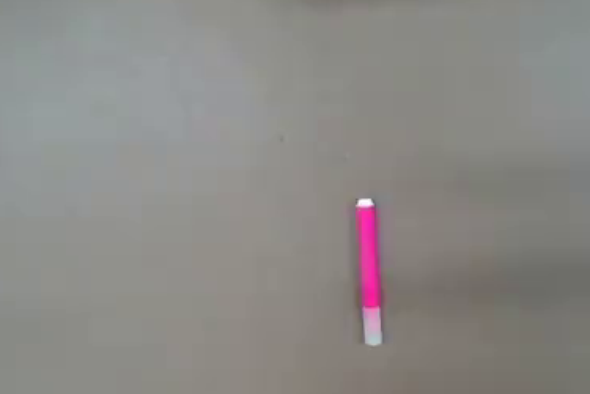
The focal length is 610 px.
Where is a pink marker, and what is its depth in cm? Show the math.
Position in the image: (365, 205)
Opposite edges: (366, 199), (373, 345)
Span in pixels = √((373 - 366)² + (345 - 199)²) = 146 px
Actual span ≈ 13.4 cm
Distance from the camera = focal length × actual span / span in pixels = 610 × 13.4 / 146 = 56.0 cm
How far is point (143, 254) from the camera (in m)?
0.554
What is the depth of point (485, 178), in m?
0.535
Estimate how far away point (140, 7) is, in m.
0.507
